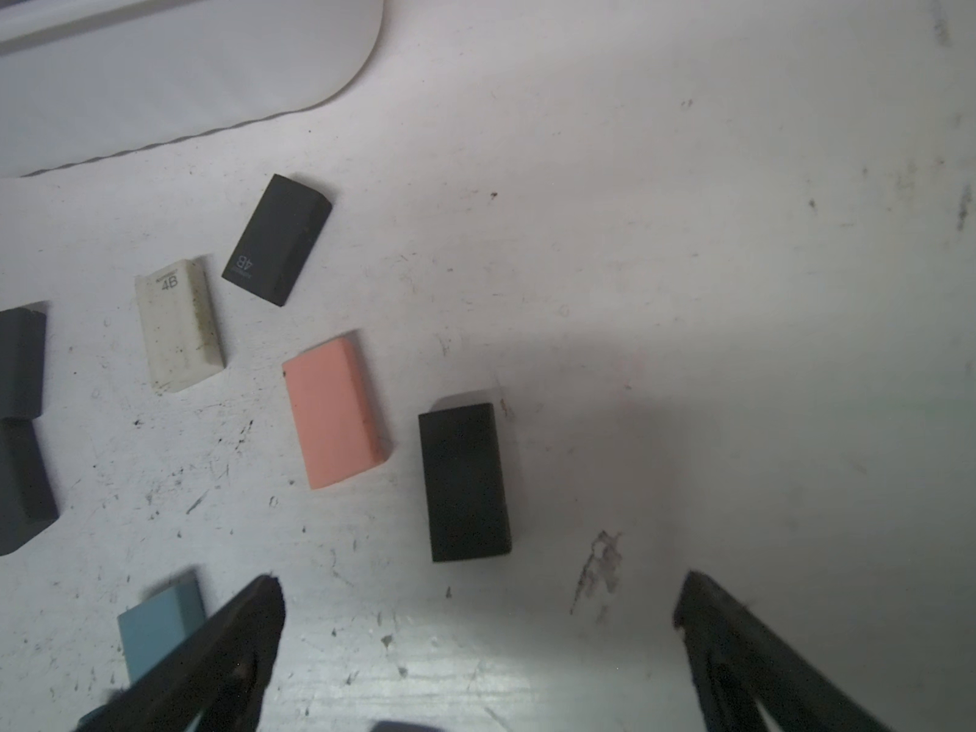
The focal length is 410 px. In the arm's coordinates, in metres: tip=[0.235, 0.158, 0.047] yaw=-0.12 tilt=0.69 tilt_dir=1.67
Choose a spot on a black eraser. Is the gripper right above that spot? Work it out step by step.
Black eraser: pixel (458, 433)
Where the gripper would land: (498, 562)
Gap right in the picture ≈ -0.012 m
Gap up in the picture ≈ 0.037 m
Picture right, in the arm's axes = (cos(yaw), sin(yaw)) = (cos(-0.12), sin(-0.12)) = (0.993, -0.120)
Picture up, in the arm's axes = (-sin(yaw), cos(yaw)) = (0.120, 0.993)
Move = gap right × picture right + gap up × picture up = -0.012 × (0.993, -0.120) + 0.037 × (0.120, 0.993) = (-0.007, 0.038) m
New position = tip + move = (0.235, 0.158) + (-0.007, 0.038) = (0.228, 0.196) m
Length of the move = √((-0.007)² + 0.038²) = 0.039 m
Lined up (within 0.02 m)? 0.039 ≥ 0.02, so no
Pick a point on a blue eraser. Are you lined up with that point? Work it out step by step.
Blue eraser: pixel (161, 621)
Where the gripper would land: (498, 562)
Gap right in the picture ≈ -0.116 m
Gap up in the picture ≈ -0.023 m
Picture right, in the arm's axes = (cos(yaw), sin(yaw)) = (cos(-0.12), sin(-0.12)) = (0.993, -0.120)
Picture up, in the arm's axes = (-sin(yaw), cos(yaw)) = (0.120, 0.993)
Move = gap right × picture right + gap up × picture up = -0.116 × (0.993, -0.120) + (-0.023) × (0.120, 0.993) = (-0.118, -0.009) m
New position = tip + move = (0.235, 0.158) + (-0.118, -0.009) = (0.117, 0.149) m
Length of the move = √((-0.118)² + (-0.009)²) = 0.118 m
Lined up (within 0.02 m)? 0.118 ≥ 0.02, so no
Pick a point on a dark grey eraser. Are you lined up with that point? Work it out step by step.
Dark grey eraser: pixel (10, 331)
Where the gripper would land: (498, 562)
Gap right in the picture ≈ -0.208 m
Gap up in the picture ≈ 0.077 m
Picture right, in the arm's axes = (cos(yaw), sin(yaw)) = (cos(-0.12), sin(-0.12)) = (0.993, -0.120)
Picture up, in the arm's axes = (-sin(yaw), cos(yaw)) = (0.120, 0.993)
Move = gap right × picture right + gap up × picture up = -0.208 × (0.993, -0.120) + 0.077 × (0.120, 0.993) = (-0.197, 0.101) m
New position = tip + move = (0.235, 0.158) + (-0.197, 0.101) = (0.038, 0.259) m
Length of the move = √((-0.197)² + 0.101²) = 0.221 m
Lined up (within 0.02 m)? 0.221 ≥ 0.02, so no
